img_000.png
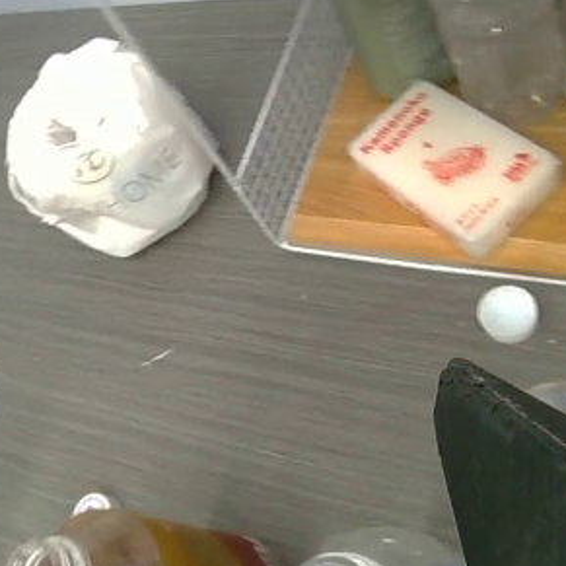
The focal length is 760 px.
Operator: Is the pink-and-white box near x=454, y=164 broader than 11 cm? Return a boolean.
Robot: False
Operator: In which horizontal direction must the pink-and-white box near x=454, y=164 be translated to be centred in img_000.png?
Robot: Left.
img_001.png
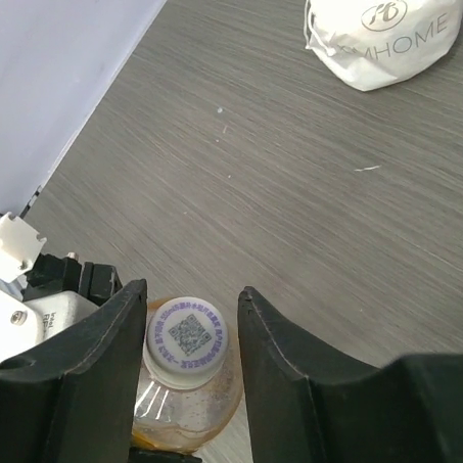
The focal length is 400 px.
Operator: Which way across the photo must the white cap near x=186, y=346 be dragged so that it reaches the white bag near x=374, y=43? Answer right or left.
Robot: Right.
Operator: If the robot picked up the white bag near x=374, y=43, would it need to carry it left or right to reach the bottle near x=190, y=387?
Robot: Left.
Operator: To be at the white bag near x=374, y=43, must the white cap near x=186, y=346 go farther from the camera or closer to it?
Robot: Farther.
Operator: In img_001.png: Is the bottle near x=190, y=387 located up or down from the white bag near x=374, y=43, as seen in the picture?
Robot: Down.
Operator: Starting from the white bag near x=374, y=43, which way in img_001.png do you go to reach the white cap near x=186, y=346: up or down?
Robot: Down.
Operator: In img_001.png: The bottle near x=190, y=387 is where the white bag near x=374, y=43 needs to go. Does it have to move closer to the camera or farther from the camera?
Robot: Closer.
